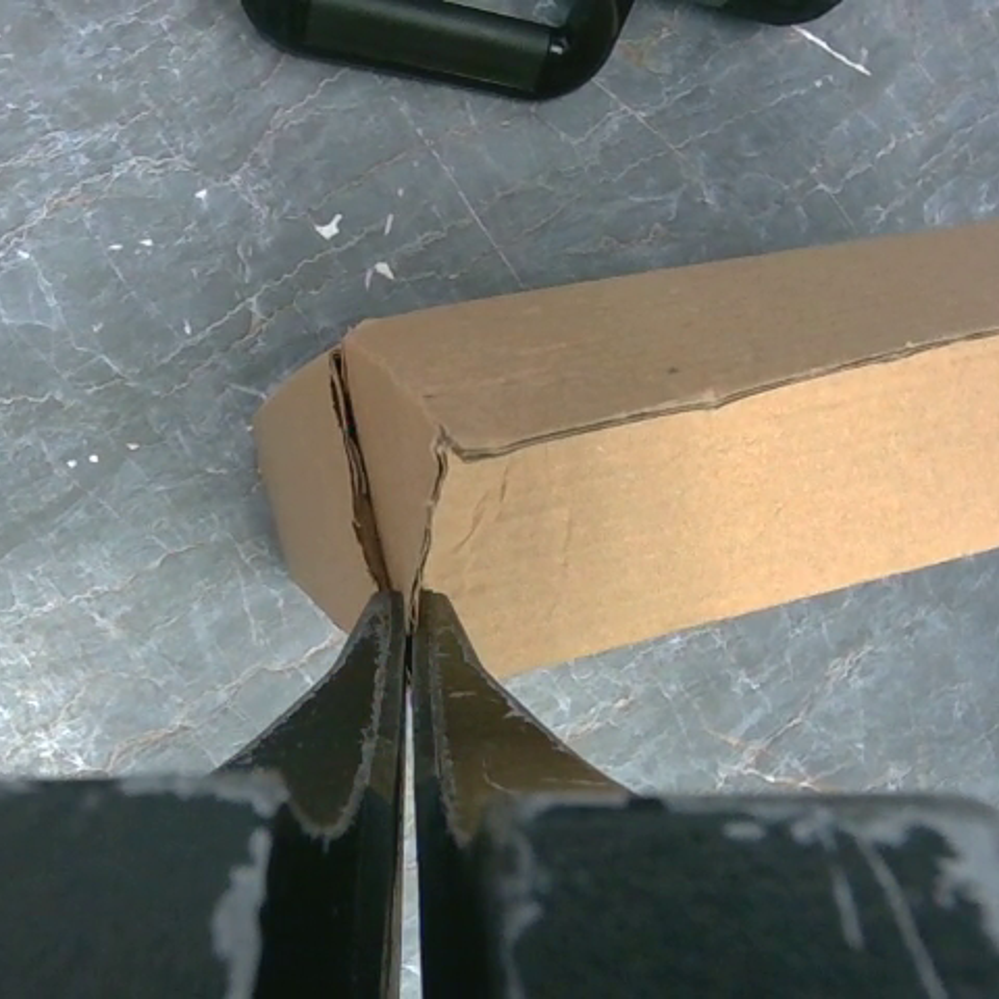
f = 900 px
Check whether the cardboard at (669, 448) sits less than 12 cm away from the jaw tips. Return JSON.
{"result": true}

